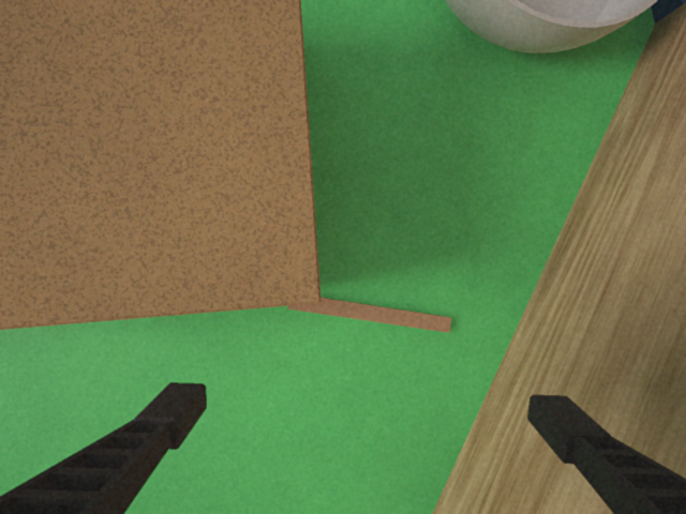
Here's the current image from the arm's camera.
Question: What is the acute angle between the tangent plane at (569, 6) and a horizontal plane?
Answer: ~0°

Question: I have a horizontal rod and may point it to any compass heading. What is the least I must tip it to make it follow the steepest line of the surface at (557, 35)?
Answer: ~87°

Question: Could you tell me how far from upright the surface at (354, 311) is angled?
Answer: ~90°

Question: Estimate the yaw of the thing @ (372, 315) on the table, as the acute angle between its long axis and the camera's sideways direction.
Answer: ~9°

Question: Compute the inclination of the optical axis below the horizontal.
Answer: ~81°

